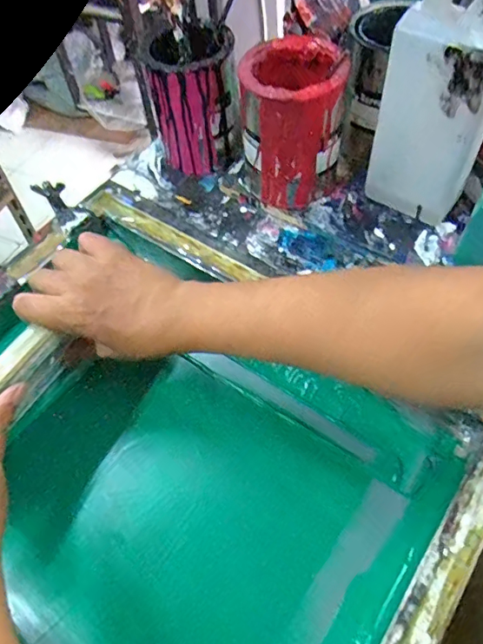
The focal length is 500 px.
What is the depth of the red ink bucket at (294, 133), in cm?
54.4
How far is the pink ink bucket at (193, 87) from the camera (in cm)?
61.4
